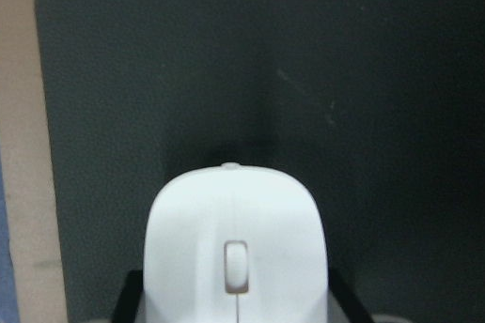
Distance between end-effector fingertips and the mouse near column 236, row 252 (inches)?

approx 1.3 in

